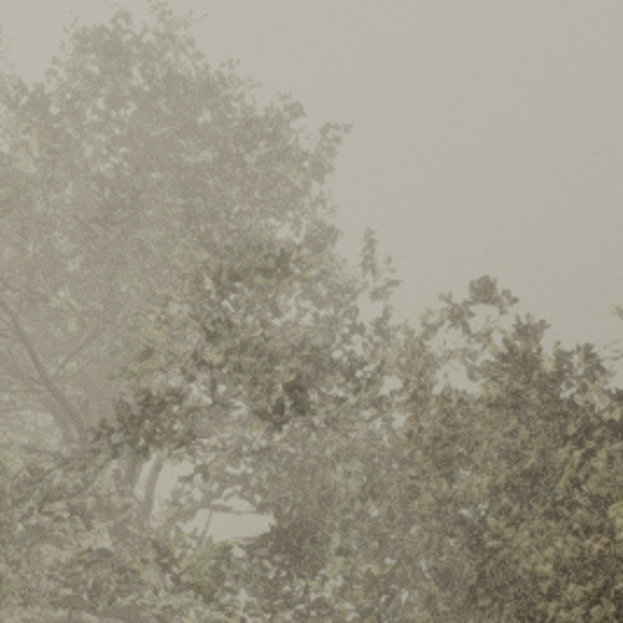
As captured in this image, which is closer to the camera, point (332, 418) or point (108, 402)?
point (332, 418)

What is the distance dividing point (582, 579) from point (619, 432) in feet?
5.94

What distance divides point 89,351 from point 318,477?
19.1ft

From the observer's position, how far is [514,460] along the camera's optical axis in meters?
9.22

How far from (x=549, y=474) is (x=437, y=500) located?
253 centimetres

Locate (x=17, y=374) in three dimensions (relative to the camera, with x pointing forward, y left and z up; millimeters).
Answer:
(11145, 3764, -824)

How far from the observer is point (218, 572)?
7.51 meters

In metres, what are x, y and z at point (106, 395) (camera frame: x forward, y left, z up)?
(11.67, 2.79, -1.19)

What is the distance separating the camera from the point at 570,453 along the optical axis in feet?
27.3

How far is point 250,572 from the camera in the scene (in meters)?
9.62

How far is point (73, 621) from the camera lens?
10218 mm

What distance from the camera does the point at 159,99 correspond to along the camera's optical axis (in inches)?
425

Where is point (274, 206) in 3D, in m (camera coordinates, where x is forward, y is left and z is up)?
(11.20, 0.45, 1.53)

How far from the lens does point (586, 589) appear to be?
328 inches

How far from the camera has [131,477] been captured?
34.0 ft

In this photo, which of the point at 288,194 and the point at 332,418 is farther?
the point at 288,194

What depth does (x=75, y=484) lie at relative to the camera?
841 cm

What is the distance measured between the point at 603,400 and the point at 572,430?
80cm

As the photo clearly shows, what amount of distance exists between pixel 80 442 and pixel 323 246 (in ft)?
14.5

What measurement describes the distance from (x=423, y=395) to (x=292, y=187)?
5.40 metres
